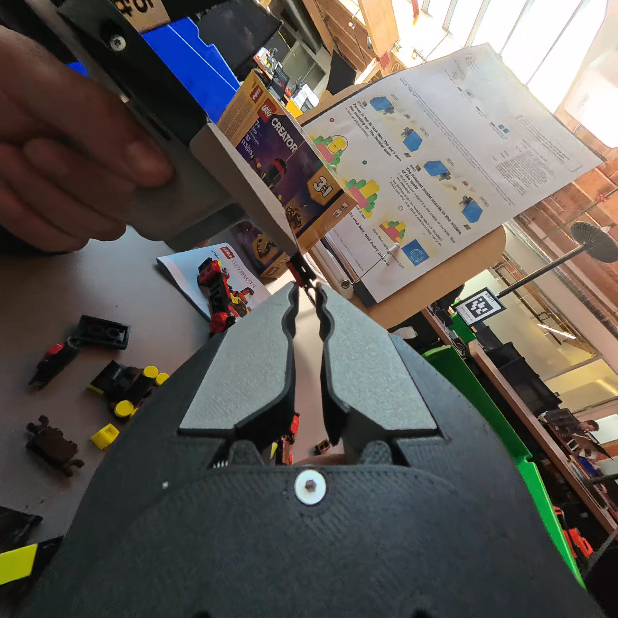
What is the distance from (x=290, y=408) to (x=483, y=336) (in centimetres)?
467.3

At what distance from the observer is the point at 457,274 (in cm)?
33.8

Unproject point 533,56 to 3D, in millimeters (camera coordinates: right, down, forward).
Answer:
(3664, -4121, 4231)

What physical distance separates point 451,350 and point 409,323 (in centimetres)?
131.8

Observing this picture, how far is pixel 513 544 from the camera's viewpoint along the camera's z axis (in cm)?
4.3

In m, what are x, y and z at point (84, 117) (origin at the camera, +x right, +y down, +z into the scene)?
(-0.088, -0.075, 0.101)

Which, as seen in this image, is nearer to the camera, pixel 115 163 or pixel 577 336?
pixel 115 163

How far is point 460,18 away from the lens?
4867 mm

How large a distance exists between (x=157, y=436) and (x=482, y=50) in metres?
0.689

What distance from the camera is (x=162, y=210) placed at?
0.119m

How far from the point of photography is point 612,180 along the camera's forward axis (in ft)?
12.005

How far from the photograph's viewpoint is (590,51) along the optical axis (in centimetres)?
219.7

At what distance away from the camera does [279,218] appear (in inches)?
5.03

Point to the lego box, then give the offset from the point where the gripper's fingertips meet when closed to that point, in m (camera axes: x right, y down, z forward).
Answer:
(294, 173), offset (-0.016, -0.134, 0.132)

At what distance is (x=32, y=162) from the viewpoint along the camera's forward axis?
116 mm

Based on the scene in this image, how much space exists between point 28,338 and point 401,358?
0.172 meters

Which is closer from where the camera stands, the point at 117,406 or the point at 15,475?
the point at 15,475

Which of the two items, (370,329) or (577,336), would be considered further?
(577,336)
